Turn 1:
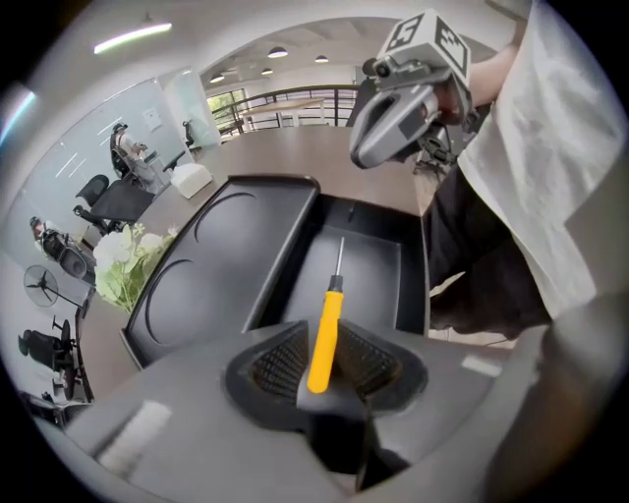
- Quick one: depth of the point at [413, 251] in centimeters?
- approx. 14.9 centimetres
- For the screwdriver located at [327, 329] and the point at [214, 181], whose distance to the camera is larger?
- the point at [214, 181]
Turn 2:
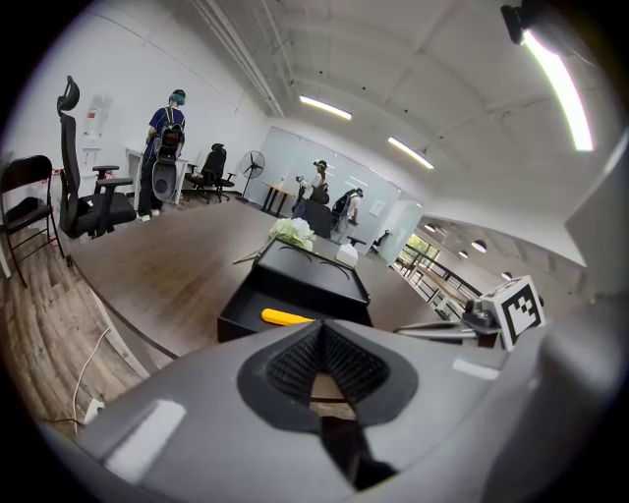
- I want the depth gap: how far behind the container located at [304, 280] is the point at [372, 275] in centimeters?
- approx. 41.8 centimetres
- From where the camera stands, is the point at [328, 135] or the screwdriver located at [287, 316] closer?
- the screwdriver located at [287, 316]
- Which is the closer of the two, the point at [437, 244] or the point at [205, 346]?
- the point at [205, 346]
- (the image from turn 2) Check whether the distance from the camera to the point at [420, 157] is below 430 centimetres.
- yep
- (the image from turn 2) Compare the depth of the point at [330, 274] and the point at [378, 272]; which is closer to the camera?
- the point at [330, 274]
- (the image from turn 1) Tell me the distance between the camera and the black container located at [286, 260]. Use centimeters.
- approx. 12.1 centimetres
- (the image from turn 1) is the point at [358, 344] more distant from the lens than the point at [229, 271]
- nope
